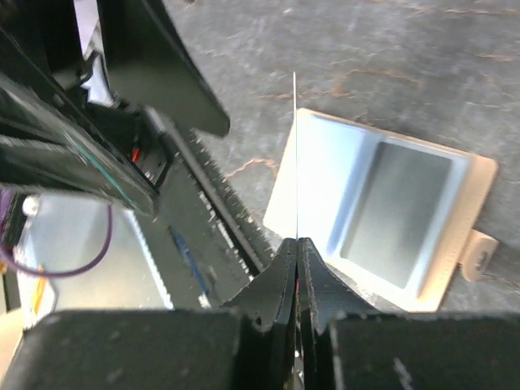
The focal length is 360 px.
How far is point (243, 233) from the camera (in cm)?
34.7
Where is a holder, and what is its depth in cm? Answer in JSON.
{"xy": [459, 220], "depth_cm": 21.4}
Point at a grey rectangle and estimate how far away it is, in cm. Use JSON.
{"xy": [400, 210], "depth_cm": 23.3}
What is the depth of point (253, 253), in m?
0.336
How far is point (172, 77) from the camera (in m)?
0.188
